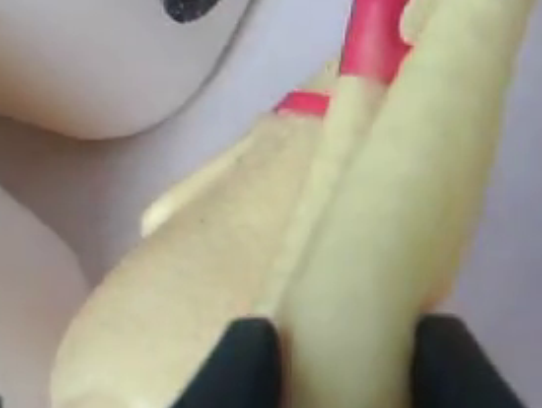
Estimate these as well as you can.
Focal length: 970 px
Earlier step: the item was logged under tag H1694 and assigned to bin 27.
### Determine whether the point @ [430, 121] is positioned farther from the camera than point [62, 162].
no

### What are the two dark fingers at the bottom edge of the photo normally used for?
Gripping and holding objects

### What is the Euclidean distance between the point @ [430, 121] and point [44, 280]? [metres]
0.214 m

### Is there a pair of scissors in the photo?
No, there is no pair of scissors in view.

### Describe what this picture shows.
Pale yellow, rounded objects with red parts lie on a light greyish surface near smooth whitish shapes, with two dark gripper fingers at the bottom edge.

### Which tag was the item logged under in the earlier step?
The item was logged under tag H1694.

